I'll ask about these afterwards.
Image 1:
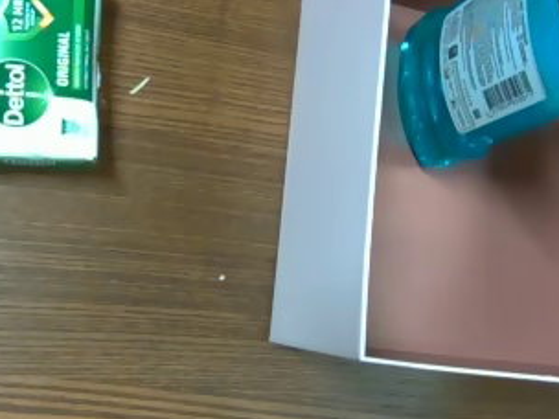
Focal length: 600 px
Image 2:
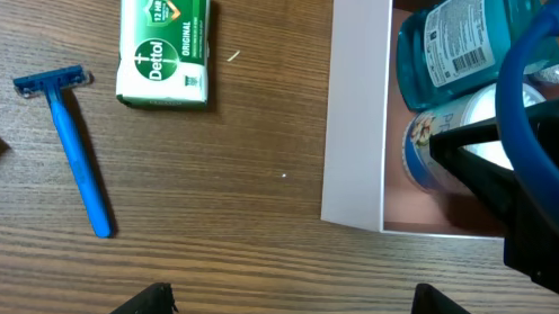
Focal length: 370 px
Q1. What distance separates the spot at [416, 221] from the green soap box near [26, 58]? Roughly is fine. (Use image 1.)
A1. 20 cm

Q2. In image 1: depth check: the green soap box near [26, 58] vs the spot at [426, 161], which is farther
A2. The spot at [426, 161] sits farther back.

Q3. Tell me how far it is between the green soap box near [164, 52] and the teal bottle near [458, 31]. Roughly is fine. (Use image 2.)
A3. Estimated: 19 cm.

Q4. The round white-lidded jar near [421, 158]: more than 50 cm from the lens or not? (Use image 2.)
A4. No

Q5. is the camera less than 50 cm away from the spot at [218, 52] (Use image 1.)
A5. Yes

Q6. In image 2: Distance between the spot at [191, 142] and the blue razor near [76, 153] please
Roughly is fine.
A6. roughly 7 cm

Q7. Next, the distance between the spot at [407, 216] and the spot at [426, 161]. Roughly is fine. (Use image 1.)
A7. I'd say 3 cm.

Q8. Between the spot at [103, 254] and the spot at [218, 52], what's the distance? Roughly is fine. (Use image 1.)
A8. Somewhere around 11 cm.

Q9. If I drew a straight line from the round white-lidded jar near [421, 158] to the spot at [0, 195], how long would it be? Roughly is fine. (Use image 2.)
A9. It's about 29 cm.

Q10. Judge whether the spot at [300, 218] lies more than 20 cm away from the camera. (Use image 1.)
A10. Yes

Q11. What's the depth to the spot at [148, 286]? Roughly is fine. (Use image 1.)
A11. 27 cm or so.

